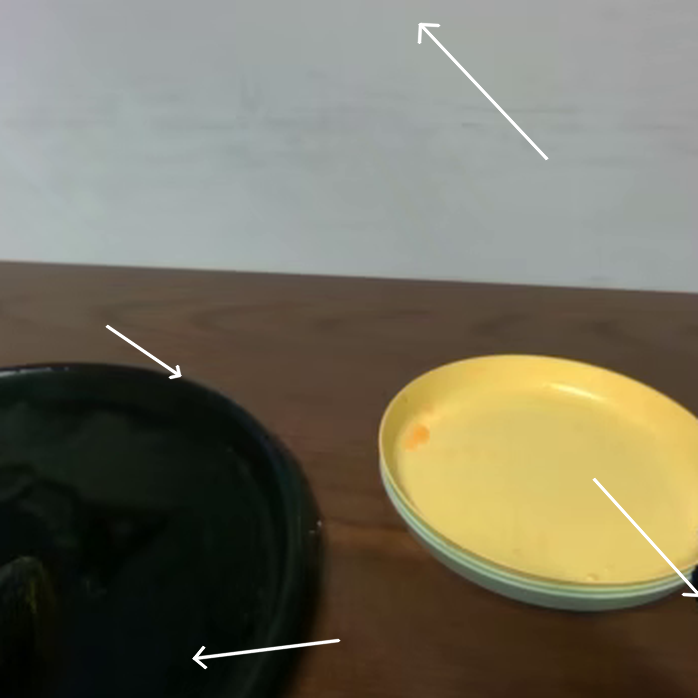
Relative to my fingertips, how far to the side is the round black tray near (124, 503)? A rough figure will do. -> Left by 13 centimetres
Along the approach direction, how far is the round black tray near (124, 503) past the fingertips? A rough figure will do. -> 22 centimetres
